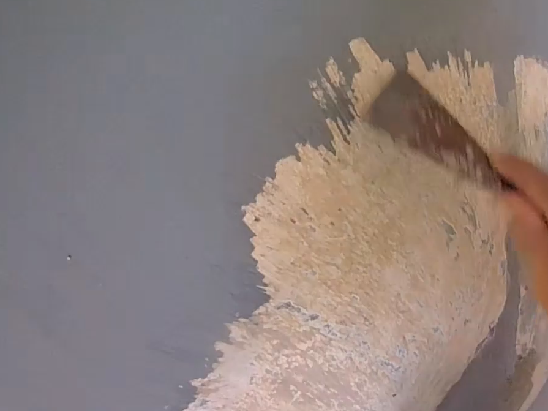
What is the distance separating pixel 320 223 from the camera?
19.2 centimetres

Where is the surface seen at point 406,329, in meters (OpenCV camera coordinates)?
(0.095, 0.090, 0.250)

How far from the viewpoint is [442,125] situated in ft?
0.577

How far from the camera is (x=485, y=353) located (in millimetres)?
333

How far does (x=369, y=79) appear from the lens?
0.183 metres

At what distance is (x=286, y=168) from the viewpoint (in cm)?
17.5

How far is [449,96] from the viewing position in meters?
0.214

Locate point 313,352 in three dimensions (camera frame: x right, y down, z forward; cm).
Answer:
(2.1, 8.7, 21.1)

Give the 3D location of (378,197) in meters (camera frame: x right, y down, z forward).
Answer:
(0.059, -0.005, 0.206)

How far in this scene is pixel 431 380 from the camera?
290 millimetres

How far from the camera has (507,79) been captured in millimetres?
242

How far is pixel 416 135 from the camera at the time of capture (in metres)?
0.165
